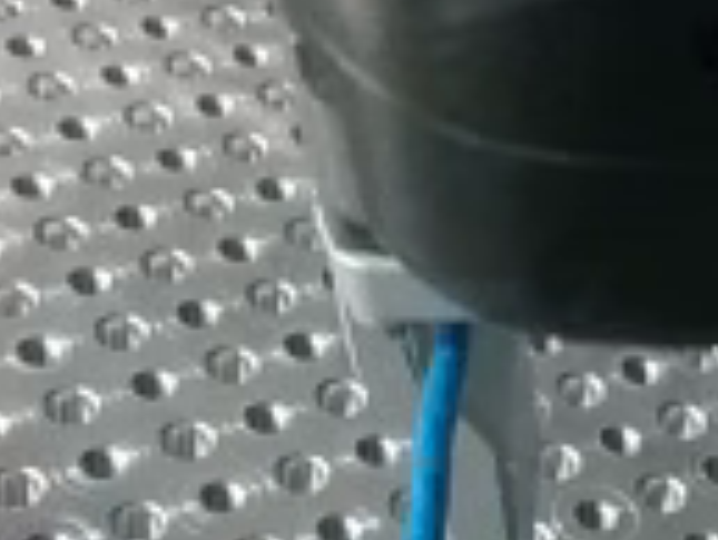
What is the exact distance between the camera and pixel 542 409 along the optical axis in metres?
0.315

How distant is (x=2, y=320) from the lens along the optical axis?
318mm

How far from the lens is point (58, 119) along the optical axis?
0.363m

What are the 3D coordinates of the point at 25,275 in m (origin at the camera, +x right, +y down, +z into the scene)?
(-0.059, 0.002, 0.327)

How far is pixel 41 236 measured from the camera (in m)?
0.339

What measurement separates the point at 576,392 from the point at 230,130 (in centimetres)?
9.5

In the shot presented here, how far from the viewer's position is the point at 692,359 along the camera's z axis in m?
0.327

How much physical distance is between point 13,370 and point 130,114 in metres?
0.079

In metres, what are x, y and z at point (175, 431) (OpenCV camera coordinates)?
(-0.031, 0.028, 0.303)

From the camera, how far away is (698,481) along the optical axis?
30.3 centimetres

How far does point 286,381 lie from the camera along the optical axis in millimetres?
312

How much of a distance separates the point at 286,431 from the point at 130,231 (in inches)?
2.31

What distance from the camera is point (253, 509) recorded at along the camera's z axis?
289 millimetres

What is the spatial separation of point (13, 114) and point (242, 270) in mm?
61

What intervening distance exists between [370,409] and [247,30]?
117mm

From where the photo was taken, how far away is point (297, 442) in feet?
0.988

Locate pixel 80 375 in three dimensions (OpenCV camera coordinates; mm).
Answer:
(-47, 19, 309)
